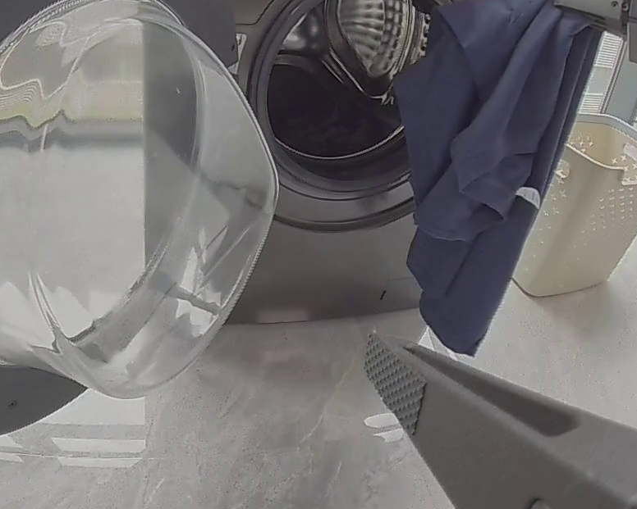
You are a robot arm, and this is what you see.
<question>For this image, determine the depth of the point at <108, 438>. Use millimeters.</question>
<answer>about 579 mm</answer>
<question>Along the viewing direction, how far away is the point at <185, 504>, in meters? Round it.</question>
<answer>about 0.55 m</answer>
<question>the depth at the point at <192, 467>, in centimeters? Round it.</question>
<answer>about 59 cm</answer>
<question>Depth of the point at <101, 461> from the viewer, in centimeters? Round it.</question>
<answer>about 55 cm</answer>
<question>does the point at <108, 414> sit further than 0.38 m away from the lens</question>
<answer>yes</answer>
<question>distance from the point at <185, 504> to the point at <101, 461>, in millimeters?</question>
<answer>about 131 mm</answer>
